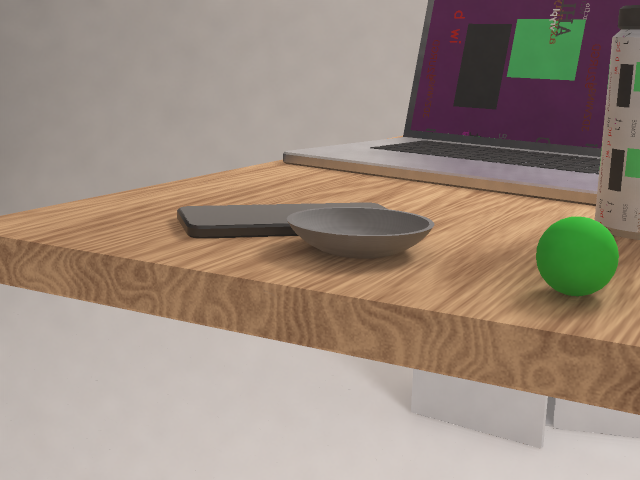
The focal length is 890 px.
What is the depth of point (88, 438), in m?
1.843
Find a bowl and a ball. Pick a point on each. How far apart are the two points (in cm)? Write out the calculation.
Bowl: at (360, 226), depth ≈ 56.1 cm
Ball: at (577, 256), depth ≈ 42.7 cm
Gap across the image ≈ 9.9 cm
Depth gap = 56.1 - 42.7 = 13.4 cm
Distance = √(gap across the image² + depth gap²) = √(9.9² + 13.4²) = 16.7 cm
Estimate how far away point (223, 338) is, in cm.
248.4
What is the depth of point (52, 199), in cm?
388.5
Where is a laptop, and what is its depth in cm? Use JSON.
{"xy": [499, 101], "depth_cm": 100.6}
